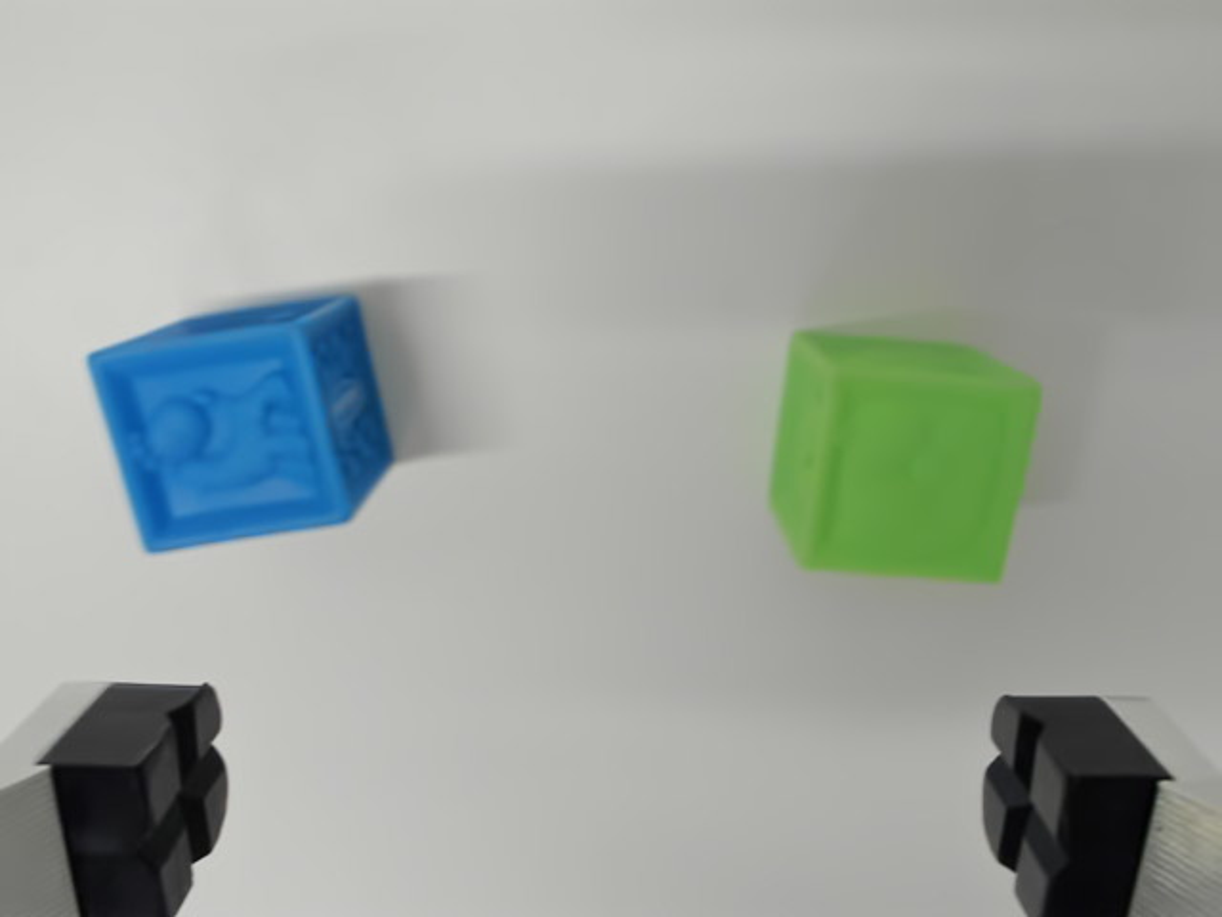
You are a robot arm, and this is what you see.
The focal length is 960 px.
(1) I need to know whether the green cube located at (905, 438) is too wide for fingers that open to 10 centimeters. Is it? Format: JSON
Solution: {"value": false}
(2) In the photo, is the blue cube located at (243, 415) right or left of the green cube located at (905, 438)? Format: JSON
Solution: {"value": "left"}
